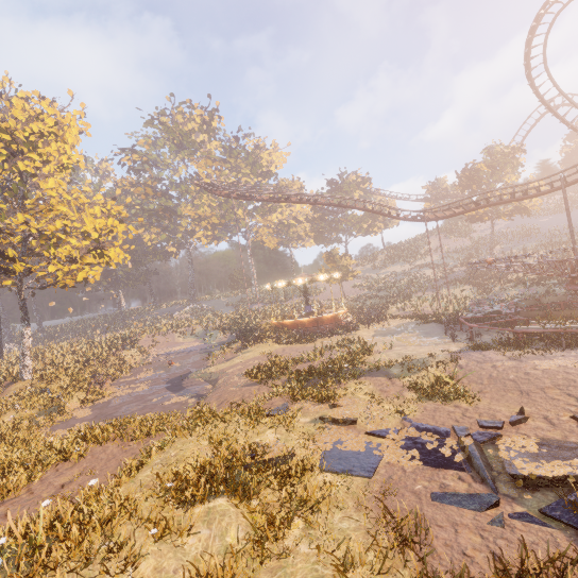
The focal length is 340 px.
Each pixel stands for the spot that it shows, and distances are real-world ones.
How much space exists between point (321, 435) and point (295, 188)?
65774 mm

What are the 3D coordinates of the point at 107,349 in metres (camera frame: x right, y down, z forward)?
(-17.89, 5.87, 34.12)

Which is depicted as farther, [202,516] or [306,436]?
[306,436]

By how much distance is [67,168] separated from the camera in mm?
23923

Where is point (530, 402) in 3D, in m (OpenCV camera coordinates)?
(7.31, 3.40, 10.31)

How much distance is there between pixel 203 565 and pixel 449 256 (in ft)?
196

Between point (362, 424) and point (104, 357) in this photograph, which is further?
point (104, 357)

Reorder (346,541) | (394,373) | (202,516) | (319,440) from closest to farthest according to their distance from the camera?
(346,541), (202,516), (319,440), (394,373)

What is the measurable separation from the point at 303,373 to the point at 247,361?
24.5ft

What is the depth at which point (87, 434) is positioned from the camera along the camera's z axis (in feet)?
40.6

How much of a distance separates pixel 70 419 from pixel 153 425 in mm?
8103

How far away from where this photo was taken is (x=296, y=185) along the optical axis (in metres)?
72.5

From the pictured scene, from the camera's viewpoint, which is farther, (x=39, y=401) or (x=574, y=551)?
(x=39, y=401)

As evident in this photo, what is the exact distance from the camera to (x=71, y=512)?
702 cm

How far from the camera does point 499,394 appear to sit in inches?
442

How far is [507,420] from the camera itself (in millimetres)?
9445

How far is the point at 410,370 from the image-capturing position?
14233 mm

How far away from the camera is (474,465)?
753 centimetres

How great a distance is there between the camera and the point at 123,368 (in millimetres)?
28855

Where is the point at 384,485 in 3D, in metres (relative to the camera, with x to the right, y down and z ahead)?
(2.07, 4.23, 7.52)

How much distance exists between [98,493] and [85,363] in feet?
82.1

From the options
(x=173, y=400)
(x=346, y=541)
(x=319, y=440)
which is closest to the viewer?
(x=346, y=541)

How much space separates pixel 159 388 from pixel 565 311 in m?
22.3
